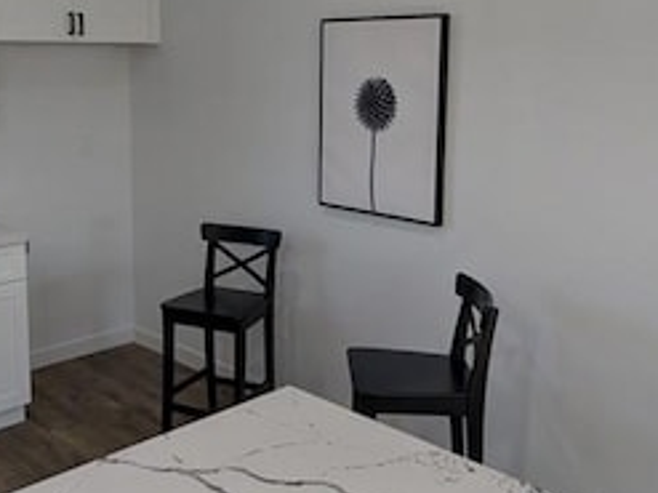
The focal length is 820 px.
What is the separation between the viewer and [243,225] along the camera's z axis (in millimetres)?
3849

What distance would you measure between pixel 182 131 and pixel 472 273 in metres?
1.75

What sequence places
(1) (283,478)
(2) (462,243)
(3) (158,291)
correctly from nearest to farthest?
(1) (283,478) → (2) (462,243) → (3) (158,291)

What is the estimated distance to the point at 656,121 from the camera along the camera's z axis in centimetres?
253

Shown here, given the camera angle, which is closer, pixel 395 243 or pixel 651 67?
pixel 651 67

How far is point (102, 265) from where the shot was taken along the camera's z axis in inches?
174

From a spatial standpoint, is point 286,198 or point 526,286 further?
point 286,198

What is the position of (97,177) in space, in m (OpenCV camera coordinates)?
(-1.26, -0.38, 4.30)

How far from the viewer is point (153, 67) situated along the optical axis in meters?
4.15

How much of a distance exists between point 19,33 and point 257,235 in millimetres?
1417

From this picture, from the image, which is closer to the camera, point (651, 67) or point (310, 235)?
point (651, 67)

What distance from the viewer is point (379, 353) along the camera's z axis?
288 centimetres

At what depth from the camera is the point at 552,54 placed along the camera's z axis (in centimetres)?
270

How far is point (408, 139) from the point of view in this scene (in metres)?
3.09

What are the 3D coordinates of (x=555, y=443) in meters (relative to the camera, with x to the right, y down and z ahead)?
(0.73, 0.64, 2.94)

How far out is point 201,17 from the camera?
3.83 metres

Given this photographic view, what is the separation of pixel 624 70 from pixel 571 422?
1.15 m

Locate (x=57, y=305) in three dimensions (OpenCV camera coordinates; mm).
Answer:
(-1455, 312, 4261)

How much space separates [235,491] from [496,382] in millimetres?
1704

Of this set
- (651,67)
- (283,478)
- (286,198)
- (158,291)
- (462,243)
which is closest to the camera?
(283,478)

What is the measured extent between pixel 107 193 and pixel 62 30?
3.37 feet

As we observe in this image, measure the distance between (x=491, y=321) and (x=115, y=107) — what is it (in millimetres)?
2637

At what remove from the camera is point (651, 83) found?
2522 mm
